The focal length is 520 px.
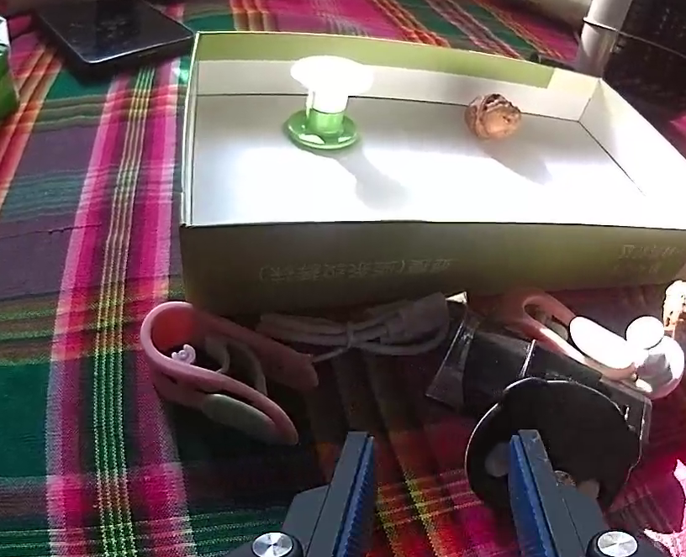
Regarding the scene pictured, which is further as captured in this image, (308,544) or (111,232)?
(111,232)

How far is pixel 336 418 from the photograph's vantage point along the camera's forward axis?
5.55 inches

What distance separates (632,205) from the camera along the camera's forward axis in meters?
0.248

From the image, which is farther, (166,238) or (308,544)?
(166,238)

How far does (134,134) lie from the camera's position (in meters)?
0.221

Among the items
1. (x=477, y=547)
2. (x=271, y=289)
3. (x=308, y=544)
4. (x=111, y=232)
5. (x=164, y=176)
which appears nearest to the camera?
(x=308, y=544)

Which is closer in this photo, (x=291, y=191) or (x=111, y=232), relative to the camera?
(x=111, y=232)

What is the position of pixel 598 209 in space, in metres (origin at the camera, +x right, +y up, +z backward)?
(0.127, 0.037, -0.237)

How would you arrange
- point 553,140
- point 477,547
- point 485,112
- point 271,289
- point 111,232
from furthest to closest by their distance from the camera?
point 553,140, point 485,112, point 111,232, point 271,289, point 477,547

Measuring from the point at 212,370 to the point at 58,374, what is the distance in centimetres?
5.4

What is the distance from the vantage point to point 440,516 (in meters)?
0.124

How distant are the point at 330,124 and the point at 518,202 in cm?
9.2

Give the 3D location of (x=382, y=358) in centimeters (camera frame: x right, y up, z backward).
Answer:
(1.2, -2.4, -15.7)

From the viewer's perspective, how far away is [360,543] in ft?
0.279

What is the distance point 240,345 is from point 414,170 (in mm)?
127

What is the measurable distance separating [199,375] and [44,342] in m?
0.061

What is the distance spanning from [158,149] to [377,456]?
161mm

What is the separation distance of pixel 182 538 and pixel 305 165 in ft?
0.505

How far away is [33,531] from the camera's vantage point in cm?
10.4

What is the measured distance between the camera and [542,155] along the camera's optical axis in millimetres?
263

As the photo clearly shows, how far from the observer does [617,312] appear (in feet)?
0.617

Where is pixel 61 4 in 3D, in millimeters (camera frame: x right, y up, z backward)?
(-225, 208, -315)

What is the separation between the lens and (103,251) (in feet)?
0.559
